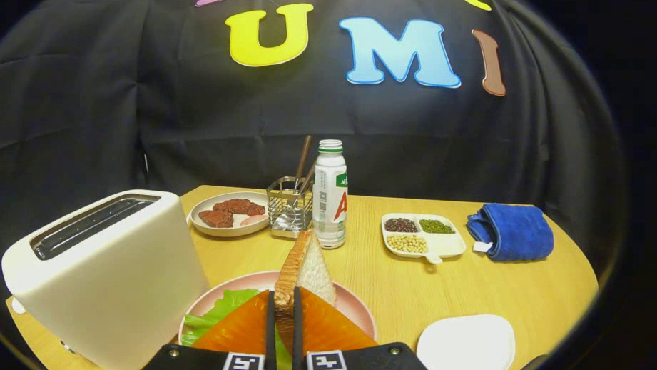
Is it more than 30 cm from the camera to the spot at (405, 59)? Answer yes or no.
Yes

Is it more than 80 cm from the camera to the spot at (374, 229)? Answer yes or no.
No

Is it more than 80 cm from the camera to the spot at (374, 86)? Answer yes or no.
No

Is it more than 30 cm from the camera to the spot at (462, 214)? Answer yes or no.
Yes

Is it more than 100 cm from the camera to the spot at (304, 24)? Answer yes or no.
No

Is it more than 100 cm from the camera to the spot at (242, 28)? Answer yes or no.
No

